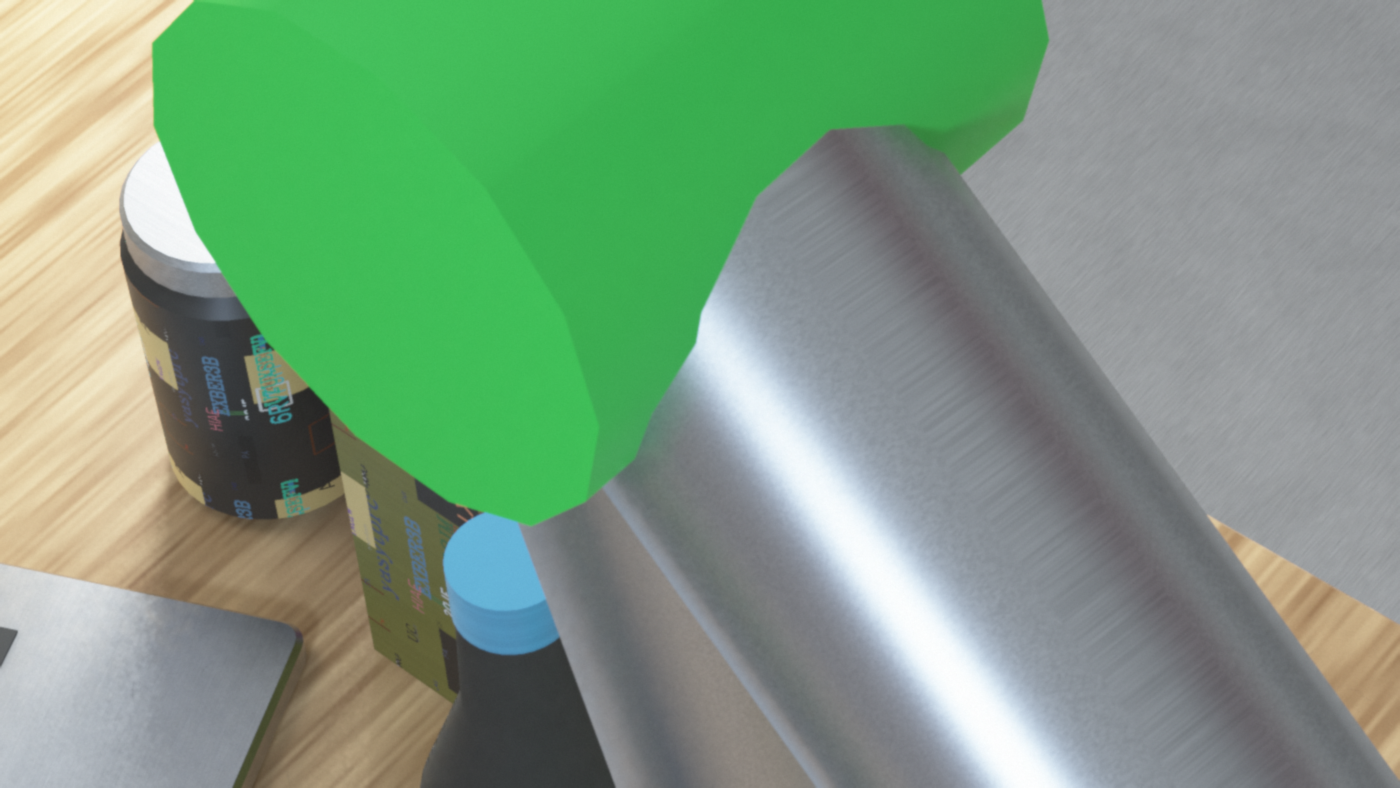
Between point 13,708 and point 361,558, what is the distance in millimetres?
116

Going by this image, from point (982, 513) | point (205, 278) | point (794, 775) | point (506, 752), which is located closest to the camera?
point (982, 513)

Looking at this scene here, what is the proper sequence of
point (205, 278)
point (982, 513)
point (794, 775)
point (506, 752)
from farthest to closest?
point (205, 278) > point (506, 752) > point (794, 775) > point (982, 513)

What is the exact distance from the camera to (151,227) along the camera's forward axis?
3.463 ft

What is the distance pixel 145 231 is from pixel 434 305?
0.526 meters

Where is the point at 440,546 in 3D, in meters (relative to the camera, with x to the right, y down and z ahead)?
(-0.074, 0.043, 1.022)

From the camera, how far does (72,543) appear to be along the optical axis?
1134 millimetres

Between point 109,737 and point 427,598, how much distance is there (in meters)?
0.107

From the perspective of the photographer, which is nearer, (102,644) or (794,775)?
(794,775)

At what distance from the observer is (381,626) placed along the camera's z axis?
108.7 centimetres

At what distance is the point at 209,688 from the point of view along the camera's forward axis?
3.545 ft

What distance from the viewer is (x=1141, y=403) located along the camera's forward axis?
85.25 inches

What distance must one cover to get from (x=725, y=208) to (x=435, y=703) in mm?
573

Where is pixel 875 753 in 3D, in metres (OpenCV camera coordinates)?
(0.027, 0.055, 0.546)

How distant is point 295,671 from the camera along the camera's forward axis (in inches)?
42.89

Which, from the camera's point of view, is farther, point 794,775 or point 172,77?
point 794,775

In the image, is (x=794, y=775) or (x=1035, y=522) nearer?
(x=1035, y=522)

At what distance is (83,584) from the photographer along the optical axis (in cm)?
110.8

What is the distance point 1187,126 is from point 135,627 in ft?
4.373

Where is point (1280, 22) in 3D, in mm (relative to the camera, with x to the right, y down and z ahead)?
(383, -245, 2372)

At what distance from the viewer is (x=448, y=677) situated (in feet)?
3.532

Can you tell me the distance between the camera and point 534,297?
520mm

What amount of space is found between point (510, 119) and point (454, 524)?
498mm
